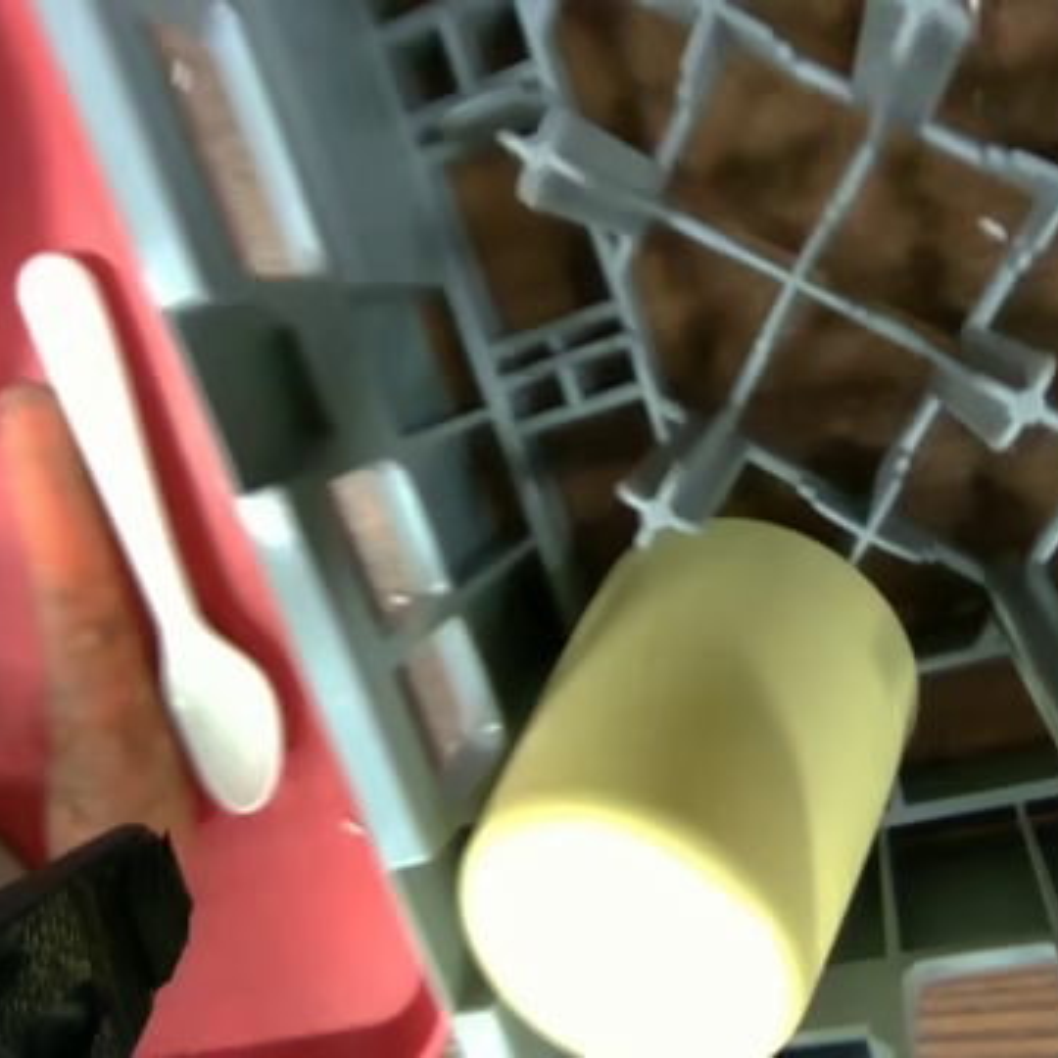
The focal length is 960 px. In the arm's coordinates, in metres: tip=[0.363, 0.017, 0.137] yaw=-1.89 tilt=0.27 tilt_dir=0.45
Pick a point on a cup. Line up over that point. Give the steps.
Cup: at (692, 780)
Where the gripper would land: (705, 633)
Gap right in the picture ≈ 0.002 m
Gap up in the picture ≈ -0.013 m
Picture right, in the arm's axes = (cos(yaw), sin(yaw)) = (cos(-1.89), sin(-1.89)) = (-0.314, -0.949)
Picture up, in the arm's axes = (-sin(yaw), cos(yaw)) = (0.949, -0.314)
Move = gap right · picture right + gap up · picture up = 0.002 · (-0.314, -0.949) + (-0.013) · (0.949, -0.314) = (-0.013, 0.002) m
Target = tip + move = (0.363, 0.017) + (-0.013, 0.002) = (0.350, 0.019) m
Distance to move = √((-0.013)² + 0.002²) = 0.013 m
Lined up before moving (within 0.02 m)? 0.013 < 0.02, so yes
